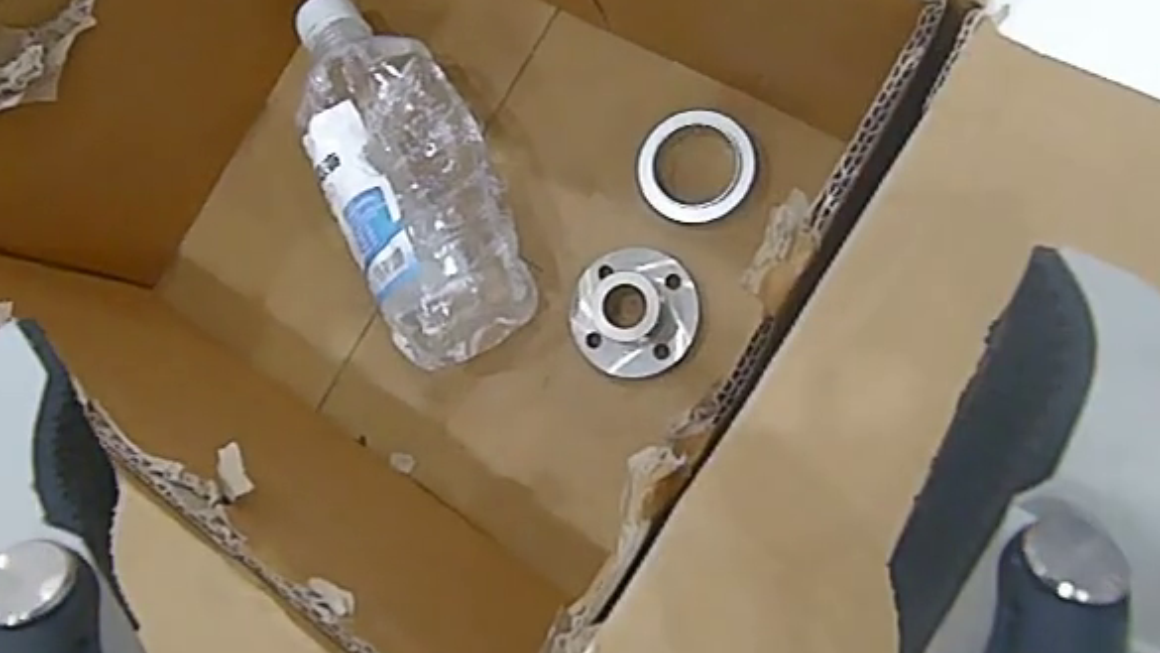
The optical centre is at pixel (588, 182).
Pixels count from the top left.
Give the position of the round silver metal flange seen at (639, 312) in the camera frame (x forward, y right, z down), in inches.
16.3, 1.2, 1.6
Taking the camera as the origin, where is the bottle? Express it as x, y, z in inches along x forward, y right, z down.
16.1, -2.9, -1.3
